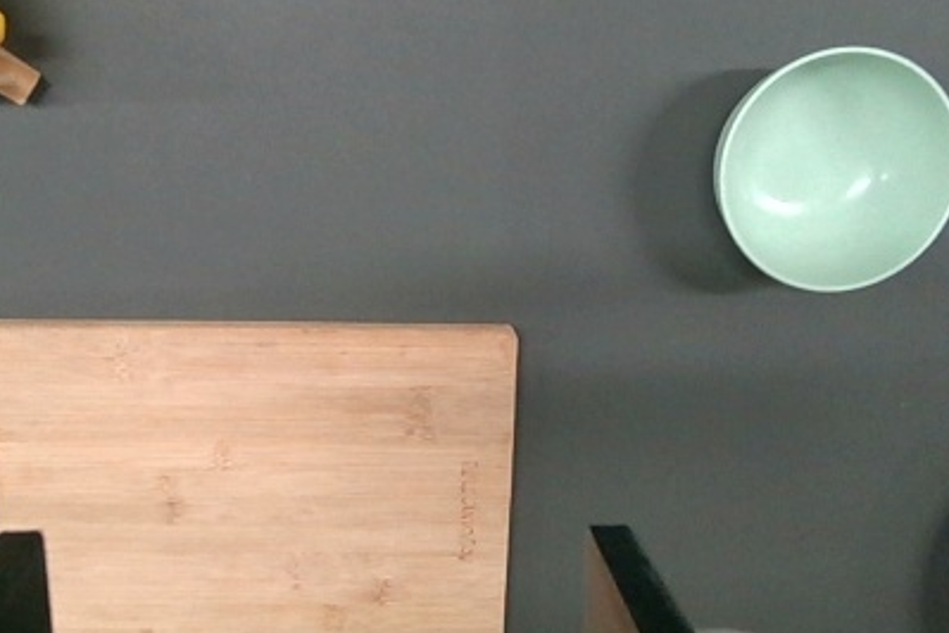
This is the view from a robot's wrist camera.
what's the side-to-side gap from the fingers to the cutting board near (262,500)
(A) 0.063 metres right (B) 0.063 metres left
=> (B)
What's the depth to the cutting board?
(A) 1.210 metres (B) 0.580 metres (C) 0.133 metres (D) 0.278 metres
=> (B)
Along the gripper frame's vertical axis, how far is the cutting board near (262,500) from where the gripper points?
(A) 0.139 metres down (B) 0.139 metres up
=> (A)
